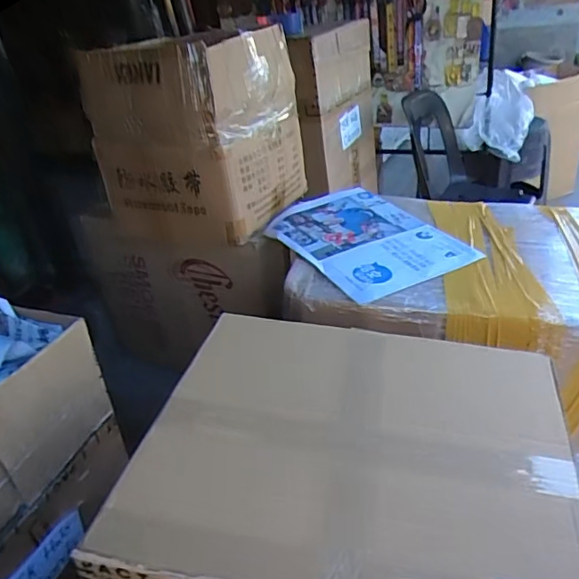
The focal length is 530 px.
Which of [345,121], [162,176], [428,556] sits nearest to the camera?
[428,556]

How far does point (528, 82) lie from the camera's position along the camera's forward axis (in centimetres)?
223.4

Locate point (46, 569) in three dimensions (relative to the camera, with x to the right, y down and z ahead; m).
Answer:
(-0.346, 0.399, 0.757)

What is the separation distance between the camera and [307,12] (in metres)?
1.736

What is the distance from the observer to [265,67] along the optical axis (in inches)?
41.48

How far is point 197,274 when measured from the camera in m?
1.181

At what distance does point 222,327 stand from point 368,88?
1.237 metres

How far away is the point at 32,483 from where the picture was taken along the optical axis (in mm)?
726

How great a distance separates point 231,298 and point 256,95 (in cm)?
43.3

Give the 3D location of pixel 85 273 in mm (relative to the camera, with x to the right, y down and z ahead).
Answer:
(-528, -40, 1378)

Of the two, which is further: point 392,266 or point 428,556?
point 392,266

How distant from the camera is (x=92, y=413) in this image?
0.824 m

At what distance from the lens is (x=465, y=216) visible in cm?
113.0

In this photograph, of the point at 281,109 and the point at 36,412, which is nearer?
the point at 36,412

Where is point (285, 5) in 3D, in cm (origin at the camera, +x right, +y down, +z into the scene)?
(-1.3, -95.5, 178.8)

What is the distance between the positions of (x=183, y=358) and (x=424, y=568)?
3.023 feet

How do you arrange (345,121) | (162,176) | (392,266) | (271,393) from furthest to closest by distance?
1. (345,121)
2. (162,176)
3. (392,266)
4. (271,393)

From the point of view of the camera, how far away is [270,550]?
0.465m

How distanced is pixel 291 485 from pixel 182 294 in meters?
0.771

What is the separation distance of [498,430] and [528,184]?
5.272ft

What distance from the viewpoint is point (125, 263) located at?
1.291 meters

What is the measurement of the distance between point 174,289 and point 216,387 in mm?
635
